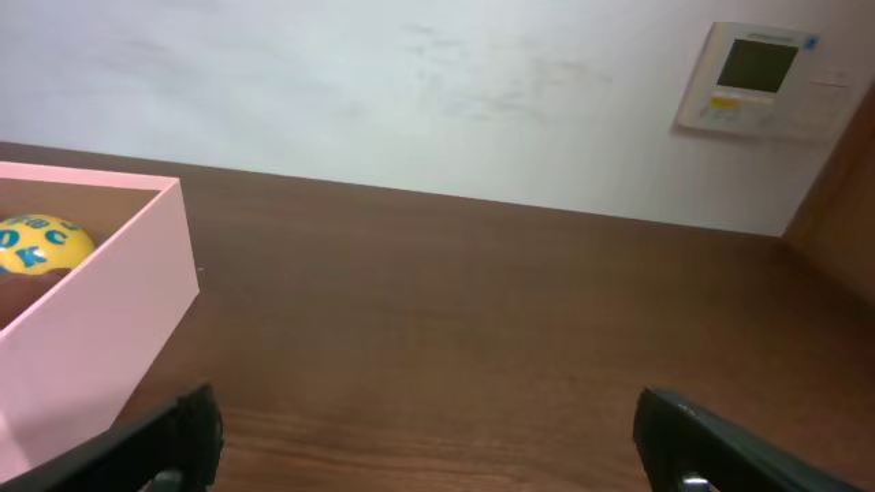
the yellow ball left/right of gripper: Left.
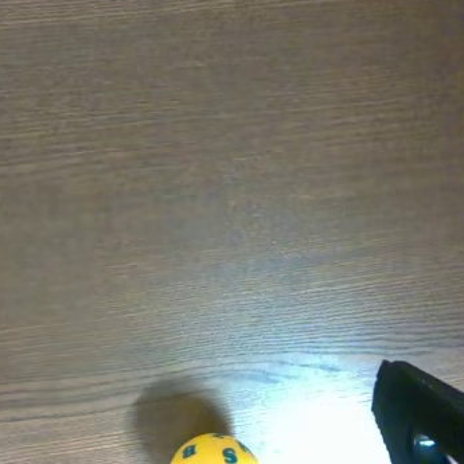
the yellow ball left/right of gripper: Right.
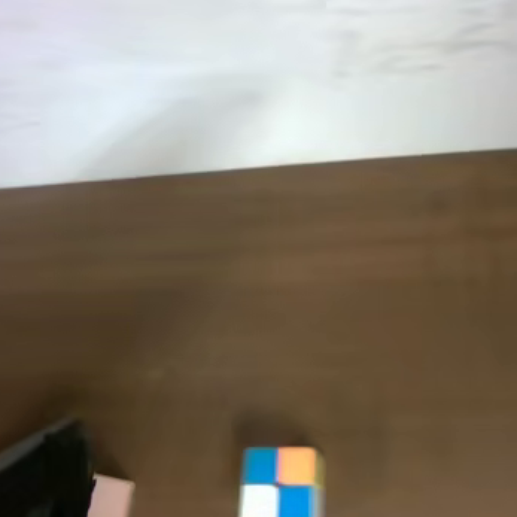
the cube left/right of gripper: Left.
